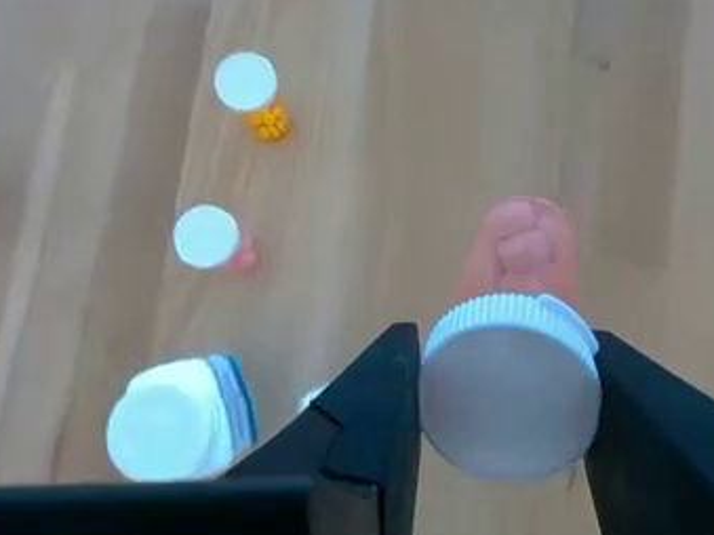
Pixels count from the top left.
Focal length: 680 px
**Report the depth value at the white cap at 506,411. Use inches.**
I'd say 3.6 inches.

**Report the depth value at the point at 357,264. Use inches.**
14.2 inches.

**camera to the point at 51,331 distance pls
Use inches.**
It's about 16.2 inches away.

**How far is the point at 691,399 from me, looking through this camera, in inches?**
It's about 2.9 inches away.

